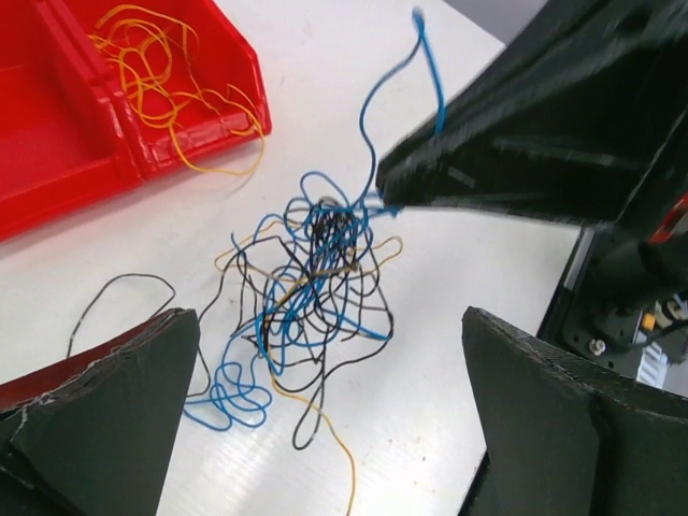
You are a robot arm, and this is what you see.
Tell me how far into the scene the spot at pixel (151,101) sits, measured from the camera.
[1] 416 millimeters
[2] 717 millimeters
[1]
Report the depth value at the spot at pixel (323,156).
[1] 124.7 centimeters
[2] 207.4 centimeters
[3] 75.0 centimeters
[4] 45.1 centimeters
[4]
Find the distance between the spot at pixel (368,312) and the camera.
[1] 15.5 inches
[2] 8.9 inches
[1]
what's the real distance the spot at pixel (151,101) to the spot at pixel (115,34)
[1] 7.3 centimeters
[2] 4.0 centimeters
[1]
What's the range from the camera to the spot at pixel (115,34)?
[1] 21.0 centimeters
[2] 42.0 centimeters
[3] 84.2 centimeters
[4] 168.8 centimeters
[2]
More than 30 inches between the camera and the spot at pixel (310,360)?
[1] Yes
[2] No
[2]
